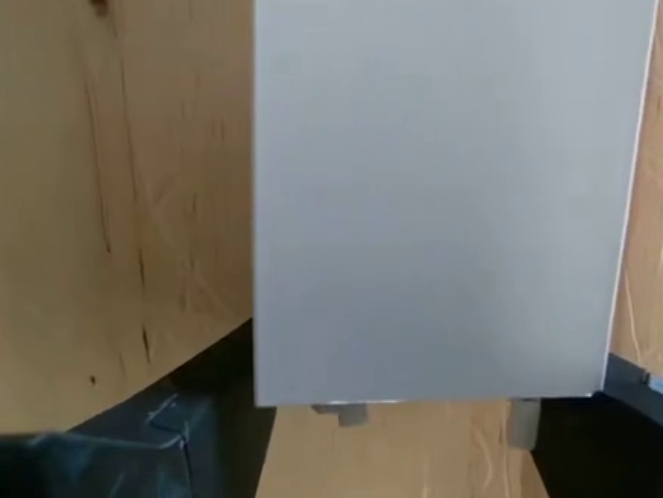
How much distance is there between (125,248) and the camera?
0.11 meters

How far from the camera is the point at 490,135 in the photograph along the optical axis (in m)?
0.06

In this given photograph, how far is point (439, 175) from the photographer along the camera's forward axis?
0.07m

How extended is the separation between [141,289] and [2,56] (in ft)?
0.18

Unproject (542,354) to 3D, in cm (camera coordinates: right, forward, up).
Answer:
(3.0, 6.8, -1.5)

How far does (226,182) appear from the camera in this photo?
111mm

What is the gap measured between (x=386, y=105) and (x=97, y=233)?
0.08 m

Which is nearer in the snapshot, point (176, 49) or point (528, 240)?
point (528, 240)

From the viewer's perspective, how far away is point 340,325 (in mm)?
68

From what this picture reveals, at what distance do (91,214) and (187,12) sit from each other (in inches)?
1.90

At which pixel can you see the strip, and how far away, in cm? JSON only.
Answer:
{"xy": [436, 251], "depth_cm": 6.7}

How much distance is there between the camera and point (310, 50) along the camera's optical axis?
62 mm

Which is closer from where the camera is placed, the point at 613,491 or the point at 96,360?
the point at 613,491

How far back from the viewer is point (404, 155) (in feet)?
0.21

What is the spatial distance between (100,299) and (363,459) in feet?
0.25

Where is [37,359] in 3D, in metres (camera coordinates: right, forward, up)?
(-0.069, 0.116, -0.026)

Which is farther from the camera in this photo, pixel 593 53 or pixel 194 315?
pixel 194 315

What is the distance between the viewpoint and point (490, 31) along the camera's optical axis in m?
0.06
